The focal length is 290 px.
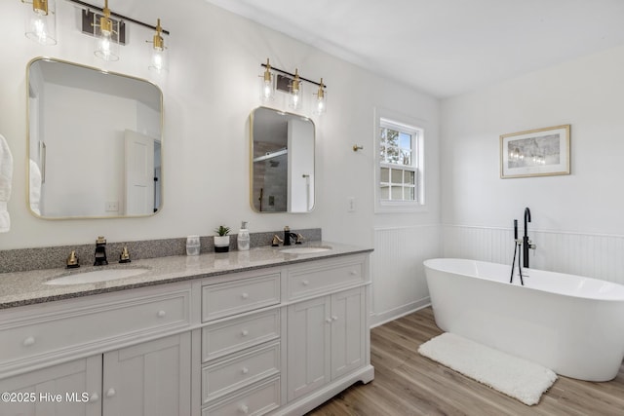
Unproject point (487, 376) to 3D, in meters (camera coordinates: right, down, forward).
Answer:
(1.23, 1.19, 2.03)

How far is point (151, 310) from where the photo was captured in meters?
1.21

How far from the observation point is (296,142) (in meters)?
2.31

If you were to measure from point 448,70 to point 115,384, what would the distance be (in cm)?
348

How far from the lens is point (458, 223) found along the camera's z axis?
139 inches

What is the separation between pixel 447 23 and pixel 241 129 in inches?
67.7

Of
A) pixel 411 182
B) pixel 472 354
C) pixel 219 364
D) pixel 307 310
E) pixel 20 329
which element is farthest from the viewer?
pixel 411 182

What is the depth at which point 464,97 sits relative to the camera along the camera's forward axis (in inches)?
136

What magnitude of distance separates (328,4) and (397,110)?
1481 millimetres

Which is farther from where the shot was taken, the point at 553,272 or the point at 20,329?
the point at 553,272

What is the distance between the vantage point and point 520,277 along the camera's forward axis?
280 cm

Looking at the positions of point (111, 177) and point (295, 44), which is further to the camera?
point (295, 44)

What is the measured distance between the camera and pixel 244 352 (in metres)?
1.45

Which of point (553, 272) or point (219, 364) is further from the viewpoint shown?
point (553, 272)

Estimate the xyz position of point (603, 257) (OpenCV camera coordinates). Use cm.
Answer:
(256, 44, 253)

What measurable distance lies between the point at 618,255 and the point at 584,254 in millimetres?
216

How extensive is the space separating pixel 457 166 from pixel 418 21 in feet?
6.31

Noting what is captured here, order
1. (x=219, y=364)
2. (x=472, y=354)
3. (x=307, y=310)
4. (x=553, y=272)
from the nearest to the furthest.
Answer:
(x=219, y=364)
(x=307, y=310)
(x=472, y=354)
(x=553, y=272)

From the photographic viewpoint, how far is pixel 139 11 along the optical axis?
65.6 inches

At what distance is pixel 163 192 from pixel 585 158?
353 centimetres

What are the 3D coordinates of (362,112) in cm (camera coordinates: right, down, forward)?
(49, -93, 280)

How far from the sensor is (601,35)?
2.29 metres

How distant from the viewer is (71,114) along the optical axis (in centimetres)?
148
